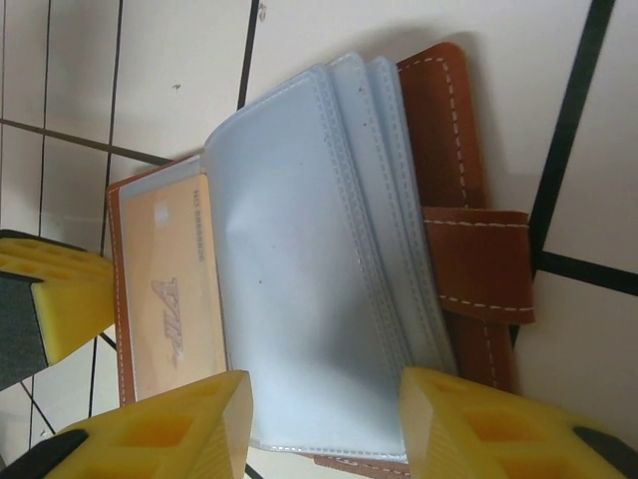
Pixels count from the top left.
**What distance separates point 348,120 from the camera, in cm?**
approx. 9.0 centimetres

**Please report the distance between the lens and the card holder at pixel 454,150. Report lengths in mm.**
approx. 87 millimetres

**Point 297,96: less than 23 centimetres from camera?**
yes

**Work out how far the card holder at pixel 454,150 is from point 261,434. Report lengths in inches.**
approx. 3.8 inches

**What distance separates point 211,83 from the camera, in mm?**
approx. 146 millimetres

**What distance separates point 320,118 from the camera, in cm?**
approx. 9.2 centimetres

